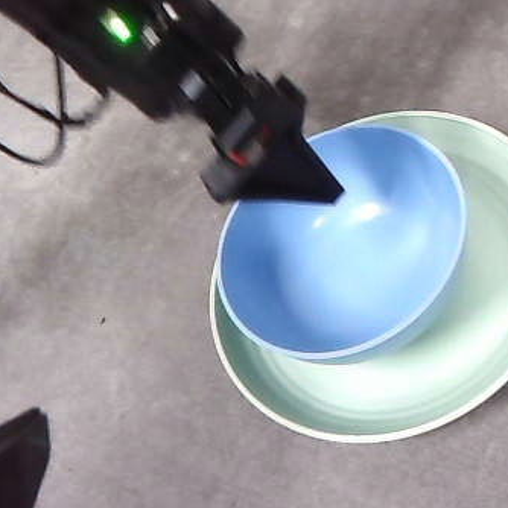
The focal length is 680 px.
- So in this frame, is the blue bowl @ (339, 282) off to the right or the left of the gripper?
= right
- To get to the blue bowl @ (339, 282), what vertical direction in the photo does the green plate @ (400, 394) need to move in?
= up
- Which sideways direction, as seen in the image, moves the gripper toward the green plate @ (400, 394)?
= right
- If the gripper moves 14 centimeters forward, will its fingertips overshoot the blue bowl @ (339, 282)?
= No
